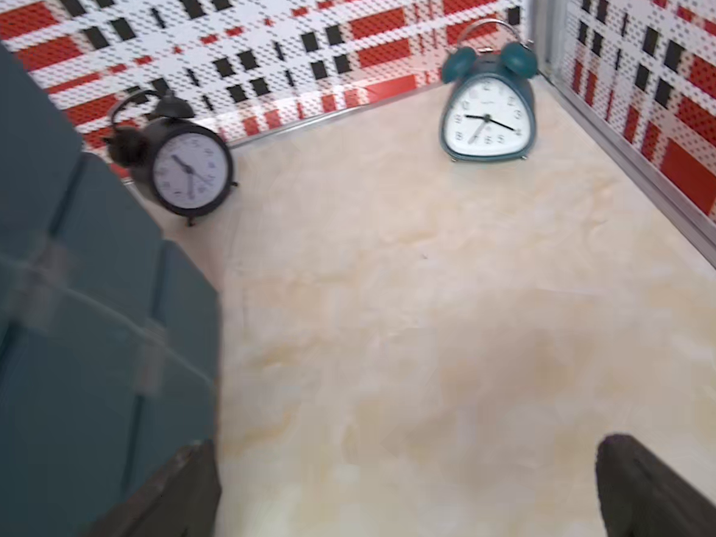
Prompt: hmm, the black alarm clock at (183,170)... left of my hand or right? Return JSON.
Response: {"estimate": "left"}

